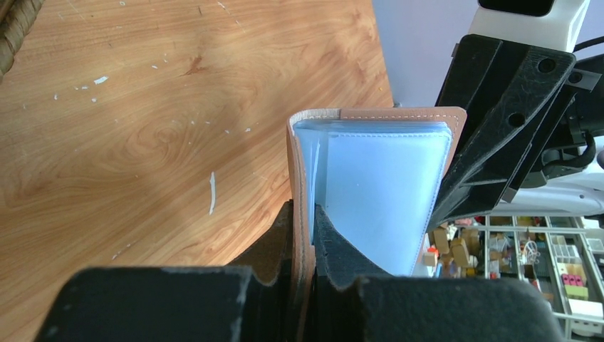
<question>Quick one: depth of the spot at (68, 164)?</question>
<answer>Approximately 16.3 cm.</answer>
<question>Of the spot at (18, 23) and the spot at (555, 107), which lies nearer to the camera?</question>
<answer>The spot at (18, 23).</answer>
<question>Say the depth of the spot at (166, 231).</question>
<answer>Approximately 20.9 cm.</answer>
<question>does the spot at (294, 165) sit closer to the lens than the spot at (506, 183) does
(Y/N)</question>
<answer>Y.</answer>
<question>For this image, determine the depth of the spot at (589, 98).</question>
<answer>Approximately 22.2 cm.</answer>
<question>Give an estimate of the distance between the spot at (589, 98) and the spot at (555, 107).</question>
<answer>Approximately 6.2 cm.</answer>
